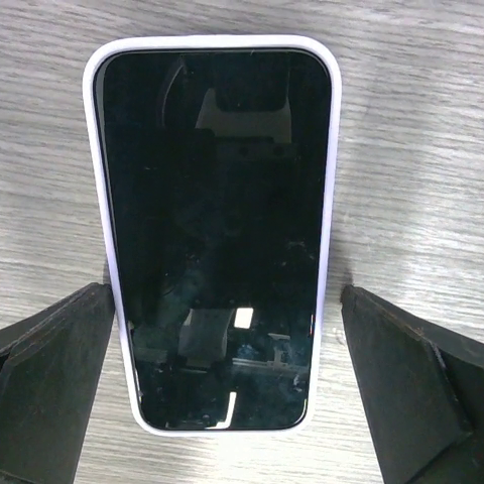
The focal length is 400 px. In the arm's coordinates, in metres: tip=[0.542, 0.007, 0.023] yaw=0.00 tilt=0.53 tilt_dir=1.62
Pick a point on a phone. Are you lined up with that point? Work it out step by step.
Phone: at (213, 128)
Where the gripper would land: (227, 292)
Offset right in the picture ~ -0.004 m
Offset up in the picture ~ 0.060 m
Picture right, in the arm's axes = (cos(yaw), sin(yaw)) = (cos(0.00), sin(0.00)) = (1.000, 0.000)
Picture up, in the arm's axes = (-sin(yaw), cos(yaw)) = (0.000, 1.000)
Move = offset right * picture right + offset up * picture up = -0.004 * (1.000, 0.000) + 0.060 * (0.000, 1.000) = (-0.004, 0.060) m
Goal = tip + move = (0.542, 0.007) + (-0.004, 0.060) = (0.538, 0.067) m
Distance to move = sqrt((-0.004)**2 + 0.060**2) = 0.060 m
Lined up (within 0.02 m)? 0.060 >= 0.02, so no
